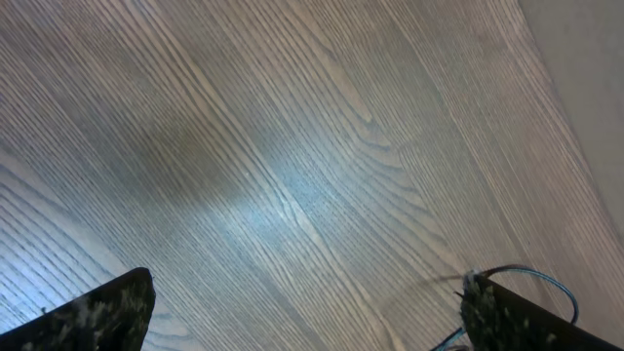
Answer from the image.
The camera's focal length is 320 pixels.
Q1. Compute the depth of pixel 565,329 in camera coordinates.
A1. It's about 6.3 cm away.

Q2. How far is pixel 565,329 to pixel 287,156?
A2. About 27.5 cm.

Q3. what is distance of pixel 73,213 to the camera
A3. Somewhere near 26.9 cm.

